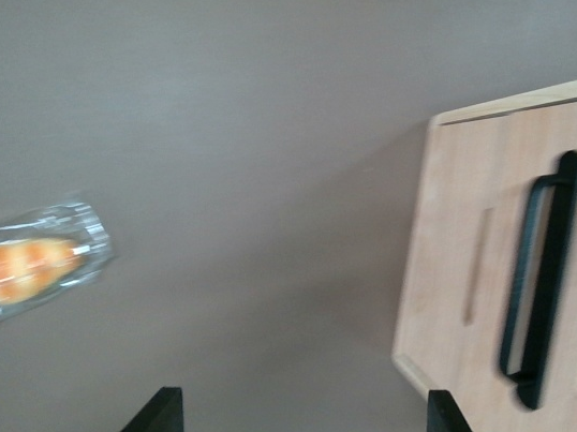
[INFO] the handle depth along approach from fingertips: 14.6 cm
[INFO] TCP to the wrapped orange bread roll along tool axis: 24.0 cm
[INFO] TCP lateral offset to the wrapped orange bread roll: Left by 27.5 cm
